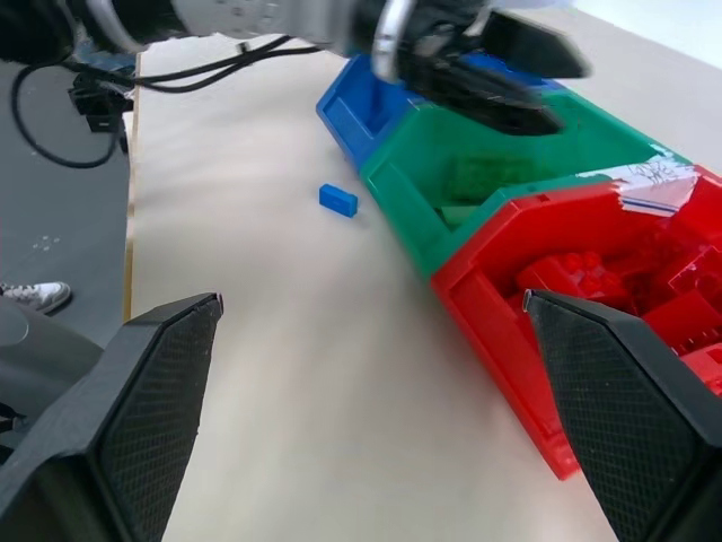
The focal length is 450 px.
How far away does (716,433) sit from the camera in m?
0.06

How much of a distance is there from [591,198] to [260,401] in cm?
21.1

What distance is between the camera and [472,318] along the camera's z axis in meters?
0.23

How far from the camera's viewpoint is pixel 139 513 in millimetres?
63

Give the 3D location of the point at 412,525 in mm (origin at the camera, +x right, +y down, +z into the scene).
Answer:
(25, 112, 191)

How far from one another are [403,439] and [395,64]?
0.19 m

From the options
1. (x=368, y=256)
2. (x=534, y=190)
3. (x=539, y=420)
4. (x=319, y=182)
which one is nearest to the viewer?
(x=539, y=420)

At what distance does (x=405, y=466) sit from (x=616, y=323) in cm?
16.1

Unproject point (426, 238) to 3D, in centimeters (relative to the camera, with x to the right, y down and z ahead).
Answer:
(4.4, -1.8, 27.0)

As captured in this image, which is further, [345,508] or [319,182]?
[319,182]

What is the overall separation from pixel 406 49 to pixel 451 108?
0.130 feet

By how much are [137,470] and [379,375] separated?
0.19 metres

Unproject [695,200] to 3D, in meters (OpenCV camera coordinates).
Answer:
(0.209, -0.041, 0.270)

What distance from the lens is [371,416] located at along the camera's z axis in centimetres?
22.8

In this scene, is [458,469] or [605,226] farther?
[605,226]

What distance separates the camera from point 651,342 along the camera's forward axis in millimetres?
71

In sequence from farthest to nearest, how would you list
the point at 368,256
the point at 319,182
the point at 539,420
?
the point at 319,182 → the point at 368,256 → the point at 539,420

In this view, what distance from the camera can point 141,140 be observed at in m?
0.42

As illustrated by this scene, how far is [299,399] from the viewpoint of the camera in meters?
0.23

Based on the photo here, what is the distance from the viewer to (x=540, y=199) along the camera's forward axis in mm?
237

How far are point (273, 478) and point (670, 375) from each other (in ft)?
0.59

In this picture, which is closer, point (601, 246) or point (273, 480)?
point (273, 480)

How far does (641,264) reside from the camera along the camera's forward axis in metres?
0.27
